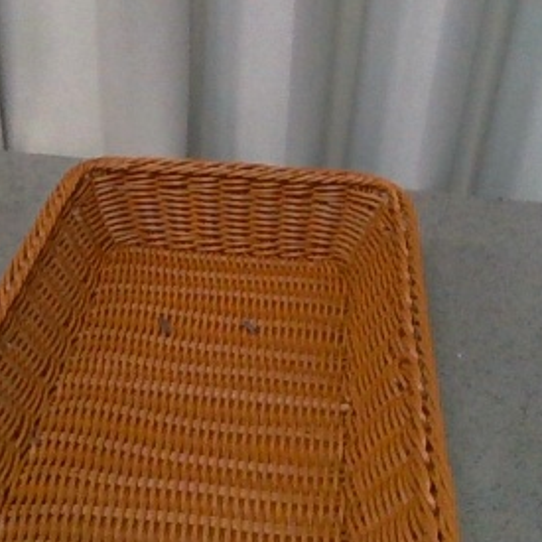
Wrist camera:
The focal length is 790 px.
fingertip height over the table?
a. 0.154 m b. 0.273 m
b
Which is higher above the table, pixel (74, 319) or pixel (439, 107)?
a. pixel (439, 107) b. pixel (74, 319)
a
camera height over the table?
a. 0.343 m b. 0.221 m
a
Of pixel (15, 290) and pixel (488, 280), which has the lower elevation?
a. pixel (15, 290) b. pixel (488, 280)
b
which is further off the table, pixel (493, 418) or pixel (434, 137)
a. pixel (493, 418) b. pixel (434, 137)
b
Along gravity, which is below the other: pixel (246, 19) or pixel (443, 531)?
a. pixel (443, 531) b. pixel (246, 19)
a
